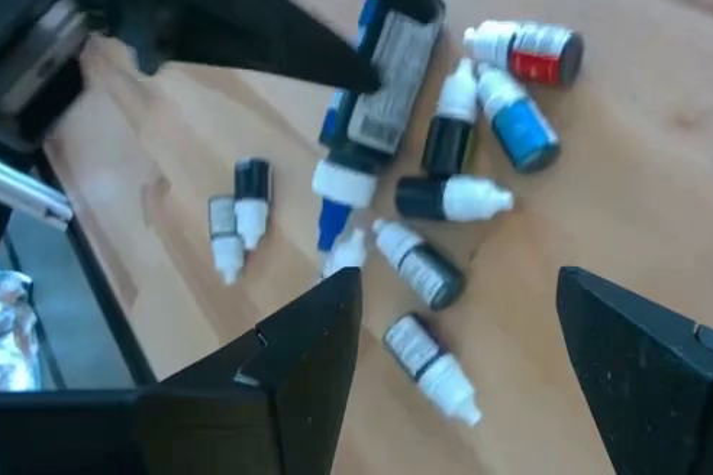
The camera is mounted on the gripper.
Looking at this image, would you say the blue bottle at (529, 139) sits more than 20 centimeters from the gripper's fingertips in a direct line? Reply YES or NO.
NO.
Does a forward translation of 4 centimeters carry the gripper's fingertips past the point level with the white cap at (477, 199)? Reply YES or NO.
NO.
